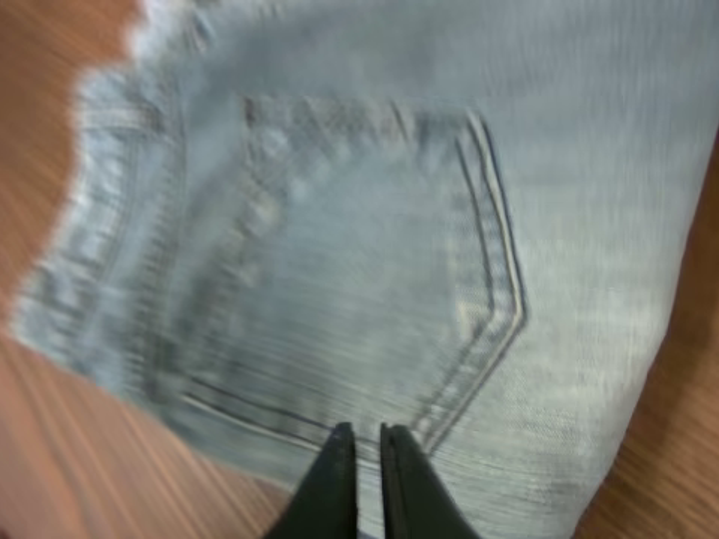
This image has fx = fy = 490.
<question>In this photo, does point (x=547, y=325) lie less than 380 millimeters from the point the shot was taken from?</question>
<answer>Yes</answer>
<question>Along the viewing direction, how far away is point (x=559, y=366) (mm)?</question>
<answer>About 168 millimeters</answer>
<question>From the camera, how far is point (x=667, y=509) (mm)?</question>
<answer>About 156 millimeters</answer>
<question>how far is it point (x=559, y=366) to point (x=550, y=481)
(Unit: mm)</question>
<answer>About 41 millimeters</answer>
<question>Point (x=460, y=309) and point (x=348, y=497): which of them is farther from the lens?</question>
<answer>Point (x=460, y=309)</answer>
